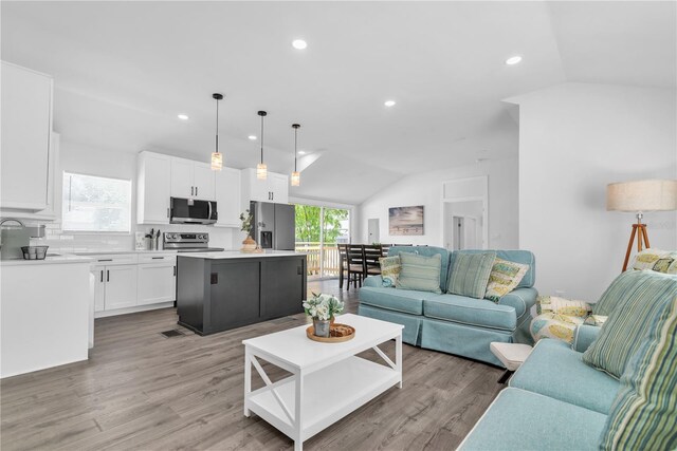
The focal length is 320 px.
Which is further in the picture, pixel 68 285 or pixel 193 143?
pixel 193 143

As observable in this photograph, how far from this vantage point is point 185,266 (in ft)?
12.4

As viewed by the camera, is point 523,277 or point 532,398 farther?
point 523,277

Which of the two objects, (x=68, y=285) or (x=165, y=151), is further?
(x=165, y=151)

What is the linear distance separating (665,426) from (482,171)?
6959 millimetres

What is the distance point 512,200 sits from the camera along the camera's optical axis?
656 cm

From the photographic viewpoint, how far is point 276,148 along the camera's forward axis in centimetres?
598

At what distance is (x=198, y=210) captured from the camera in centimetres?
519

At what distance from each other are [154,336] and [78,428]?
1.72 meters

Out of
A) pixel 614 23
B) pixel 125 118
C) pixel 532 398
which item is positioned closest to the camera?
pixel 532 398

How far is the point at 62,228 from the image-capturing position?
4316 millimetres

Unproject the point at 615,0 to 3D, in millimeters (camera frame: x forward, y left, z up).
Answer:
(2152, -1874, 1527)

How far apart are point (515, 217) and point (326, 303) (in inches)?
228

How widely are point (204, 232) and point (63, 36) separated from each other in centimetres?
339

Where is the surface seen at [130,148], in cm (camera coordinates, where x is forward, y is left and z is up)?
(484, 317, 118)

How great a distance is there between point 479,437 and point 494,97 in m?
3.83

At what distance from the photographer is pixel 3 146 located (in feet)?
8.46

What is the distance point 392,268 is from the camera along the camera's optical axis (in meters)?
3.71

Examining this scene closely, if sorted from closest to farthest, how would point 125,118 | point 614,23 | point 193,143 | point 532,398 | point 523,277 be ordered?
1. point 532,398
2. point 614,23
3. point 523,277
4. point 125,118
5. point 193,143

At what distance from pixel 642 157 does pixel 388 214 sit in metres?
5.69

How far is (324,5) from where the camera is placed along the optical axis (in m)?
2.27

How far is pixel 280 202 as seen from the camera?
20.8ft

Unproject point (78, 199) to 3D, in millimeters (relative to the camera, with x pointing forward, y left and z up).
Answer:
(4508, 3685, 375)
